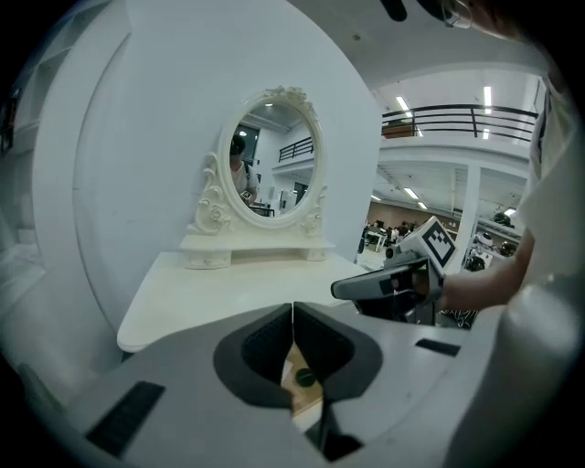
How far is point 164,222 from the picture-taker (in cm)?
46.1

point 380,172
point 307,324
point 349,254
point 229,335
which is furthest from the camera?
point 380,172

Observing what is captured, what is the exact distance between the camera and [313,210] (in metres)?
0.779

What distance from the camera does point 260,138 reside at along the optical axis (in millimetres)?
556

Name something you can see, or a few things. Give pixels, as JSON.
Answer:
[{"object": "wall", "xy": [137, 138]}, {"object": "railing", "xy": [456, 114]}]

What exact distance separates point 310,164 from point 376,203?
5495mm

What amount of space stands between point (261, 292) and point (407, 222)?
591.9 cm

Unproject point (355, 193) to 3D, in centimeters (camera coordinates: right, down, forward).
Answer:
(47.9, -30.6, 95.3)

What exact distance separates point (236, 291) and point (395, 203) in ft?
19.165

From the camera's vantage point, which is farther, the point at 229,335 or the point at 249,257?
the point at 249,257

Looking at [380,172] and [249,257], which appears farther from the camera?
[380,172]

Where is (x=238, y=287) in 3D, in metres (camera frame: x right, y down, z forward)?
(-0.169, 0.171, 0.411)

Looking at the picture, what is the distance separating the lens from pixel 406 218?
4.299m

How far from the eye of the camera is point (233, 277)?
45.6 cm

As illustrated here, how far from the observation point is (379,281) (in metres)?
0.148

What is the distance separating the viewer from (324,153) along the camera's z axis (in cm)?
68.7

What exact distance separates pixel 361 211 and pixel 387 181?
4.002 m

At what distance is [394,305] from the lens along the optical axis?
0.153m
